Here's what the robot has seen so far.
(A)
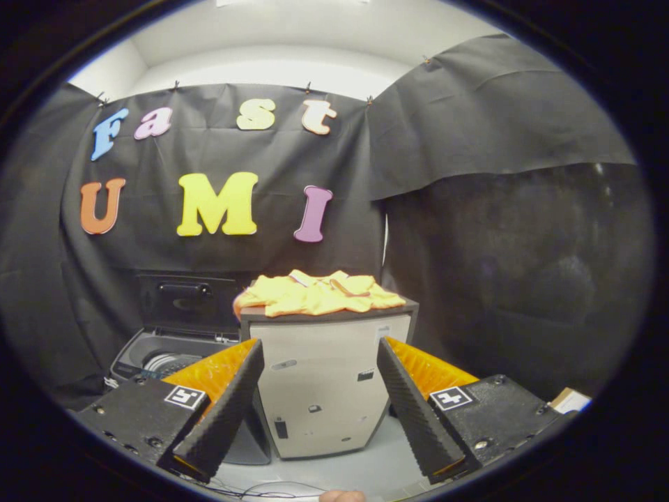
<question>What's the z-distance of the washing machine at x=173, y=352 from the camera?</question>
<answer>52.1 cm</answer>
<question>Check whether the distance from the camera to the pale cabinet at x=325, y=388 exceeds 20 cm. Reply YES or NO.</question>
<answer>YES</answer>
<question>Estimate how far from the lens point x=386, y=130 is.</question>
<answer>92.8 cm</answer>
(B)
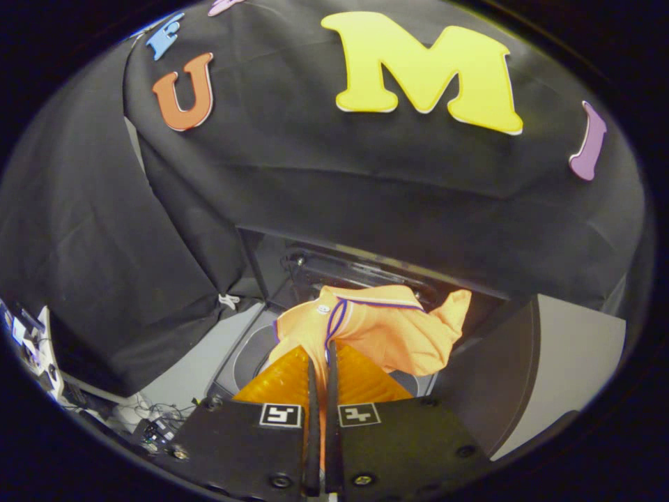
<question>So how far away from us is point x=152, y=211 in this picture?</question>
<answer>68.1 cm</answer>
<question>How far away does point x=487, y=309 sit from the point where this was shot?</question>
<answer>21.3 cm</answer>
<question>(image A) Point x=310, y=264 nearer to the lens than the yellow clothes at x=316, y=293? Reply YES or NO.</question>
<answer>NO</answer>
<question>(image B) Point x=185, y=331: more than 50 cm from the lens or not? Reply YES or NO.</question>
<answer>YES</answer>
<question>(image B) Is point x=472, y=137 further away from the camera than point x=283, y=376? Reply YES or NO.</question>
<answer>YES</answer>
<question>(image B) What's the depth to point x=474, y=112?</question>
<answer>26.3 cm</answer>
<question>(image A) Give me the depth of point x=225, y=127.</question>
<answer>81.2 cm</answer>
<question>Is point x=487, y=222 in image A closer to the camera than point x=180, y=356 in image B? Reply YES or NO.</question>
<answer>YES</answer>
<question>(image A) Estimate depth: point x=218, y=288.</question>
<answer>61.5 cm</answer>
